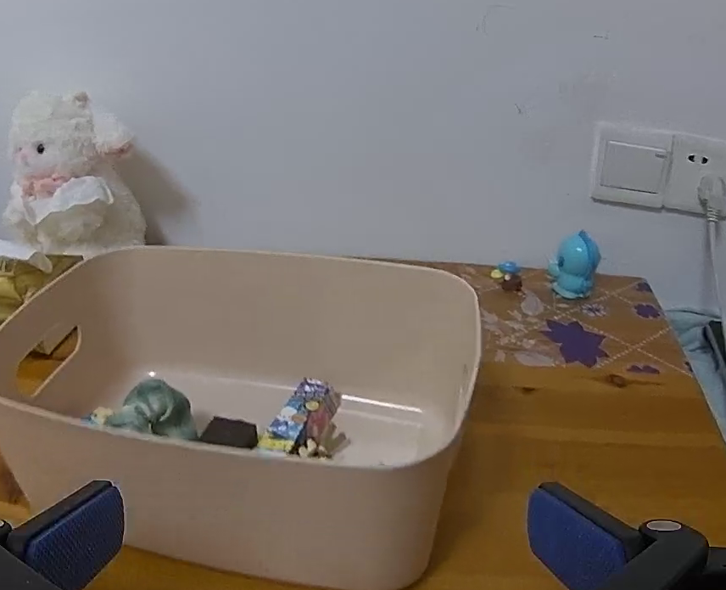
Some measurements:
What's the z-distance of the blue printed box @ (303, 417) from the camera (inches)? No need to be exact.
17 in

In three-dimensional space, how far apart are the blue printed box @ (303, 417) and the white plush lamb @ (68, 179) (inches)? No need to be exact.
15 in

Quick sanity check: the wall socket @ (666, 166) more than 50 in out from the camera? (yes/no)
no

